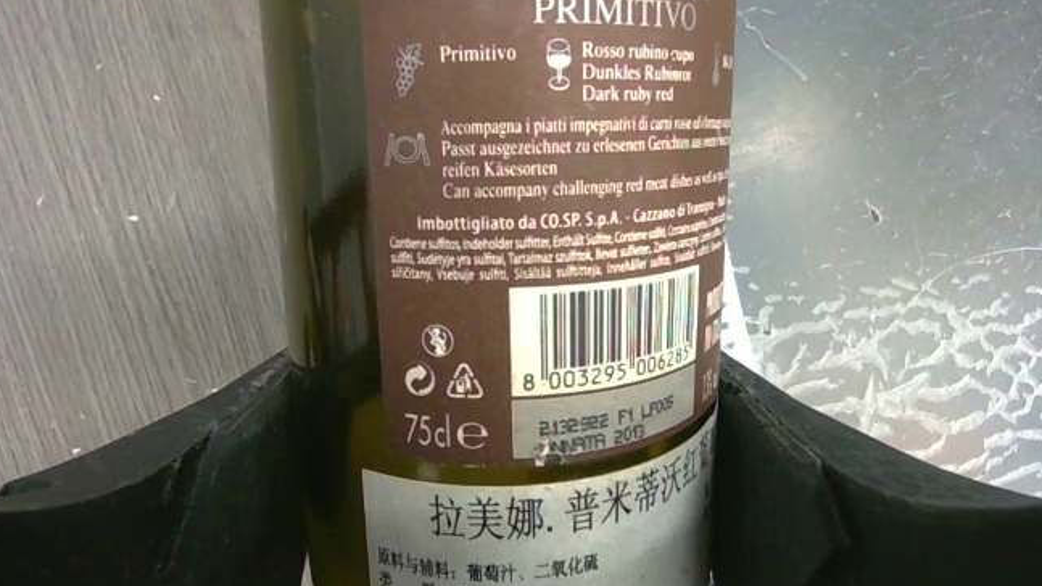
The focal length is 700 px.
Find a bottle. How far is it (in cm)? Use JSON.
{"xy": [496, 20], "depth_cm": 7.8}
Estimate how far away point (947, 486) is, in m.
0.07
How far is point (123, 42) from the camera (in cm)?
27.5
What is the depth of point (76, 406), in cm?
27.4
